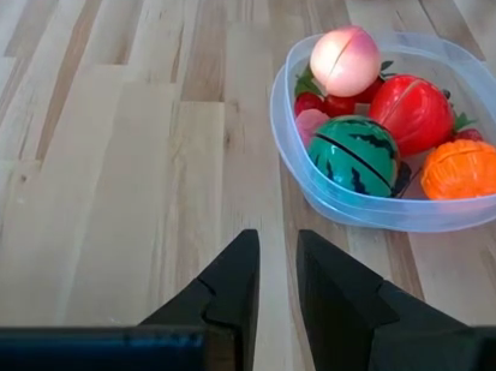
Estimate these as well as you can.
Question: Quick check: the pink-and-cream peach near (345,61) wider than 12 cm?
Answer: No

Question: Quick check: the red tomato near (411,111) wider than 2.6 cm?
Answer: Yes

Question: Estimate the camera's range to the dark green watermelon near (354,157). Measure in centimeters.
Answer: 23.7 cm

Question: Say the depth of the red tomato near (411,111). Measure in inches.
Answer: 10.0 in

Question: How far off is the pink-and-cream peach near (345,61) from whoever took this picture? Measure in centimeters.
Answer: 28.5 cm

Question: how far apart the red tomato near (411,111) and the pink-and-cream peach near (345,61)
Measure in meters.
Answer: 0.064 m

